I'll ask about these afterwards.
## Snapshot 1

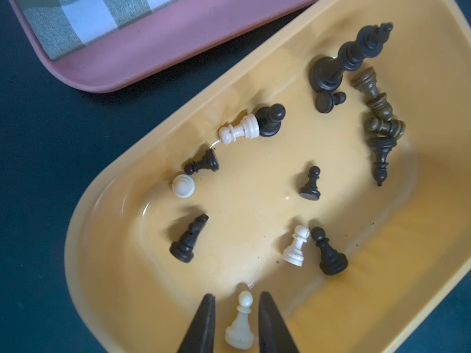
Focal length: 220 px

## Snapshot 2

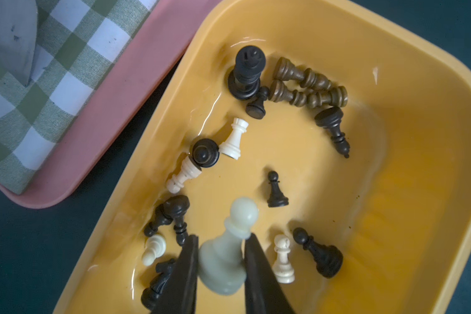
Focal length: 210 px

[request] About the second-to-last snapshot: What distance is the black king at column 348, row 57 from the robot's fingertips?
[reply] 152 millimetres
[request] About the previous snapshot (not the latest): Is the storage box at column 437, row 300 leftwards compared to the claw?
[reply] no
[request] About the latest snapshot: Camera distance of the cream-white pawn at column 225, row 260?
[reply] 84 millimetres
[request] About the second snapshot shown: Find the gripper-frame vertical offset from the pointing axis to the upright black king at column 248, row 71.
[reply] up 62 millimetres
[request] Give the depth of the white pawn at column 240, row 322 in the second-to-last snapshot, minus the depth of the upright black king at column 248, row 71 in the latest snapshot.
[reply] 38 millimetres
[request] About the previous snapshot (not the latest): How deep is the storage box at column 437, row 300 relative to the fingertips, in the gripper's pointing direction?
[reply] 21 millimetres
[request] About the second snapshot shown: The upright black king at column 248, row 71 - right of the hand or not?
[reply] yes
